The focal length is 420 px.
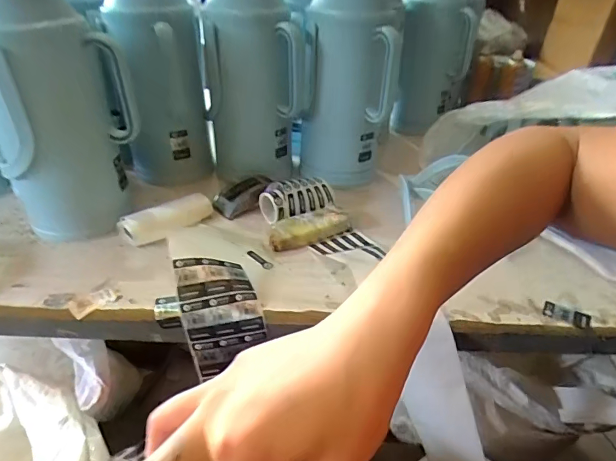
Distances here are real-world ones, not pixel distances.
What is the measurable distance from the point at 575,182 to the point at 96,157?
0.605 meters

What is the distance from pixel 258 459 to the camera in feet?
0.589

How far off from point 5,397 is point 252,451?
494 millimetres

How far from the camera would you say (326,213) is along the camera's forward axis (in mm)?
686

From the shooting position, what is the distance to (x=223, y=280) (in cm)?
54.0

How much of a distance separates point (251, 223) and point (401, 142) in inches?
19.04

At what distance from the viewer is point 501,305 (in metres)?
0.554

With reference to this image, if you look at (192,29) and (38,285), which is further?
(192,29)

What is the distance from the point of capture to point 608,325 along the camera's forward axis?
0.534m

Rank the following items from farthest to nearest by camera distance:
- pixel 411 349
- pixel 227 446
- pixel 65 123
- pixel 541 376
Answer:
pixel 541 376, pixel 65 123, pixel 411 349, pixel 227 446

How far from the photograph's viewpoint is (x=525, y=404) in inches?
29.58

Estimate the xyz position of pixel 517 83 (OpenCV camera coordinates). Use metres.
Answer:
(0.551, -0.386, 1.115)

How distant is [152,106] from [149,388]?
802 millimetres

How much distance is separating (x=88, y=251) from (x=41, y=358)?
463mm

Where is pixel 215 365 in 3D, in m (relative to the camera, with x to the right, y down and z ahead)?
(-0.120, 0.176, 0.551)

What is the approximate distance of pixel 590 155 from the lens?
11.32 inches

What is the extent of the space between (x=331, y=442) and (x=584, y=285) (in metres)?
0.558

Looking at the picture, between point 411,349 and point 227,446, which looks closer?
point 227,446

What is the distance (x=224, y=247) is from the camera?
61.6 cm

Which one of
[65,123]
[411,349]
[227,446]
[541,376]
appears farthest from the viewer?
[541,376]

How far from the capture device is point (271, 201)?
68.4 cm

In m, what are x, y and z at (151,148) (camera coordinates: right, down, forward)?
(-0.283, -0.148, 0.769)

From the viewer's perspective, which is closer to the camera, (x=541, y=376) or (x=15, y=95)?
(x=15, y=95)
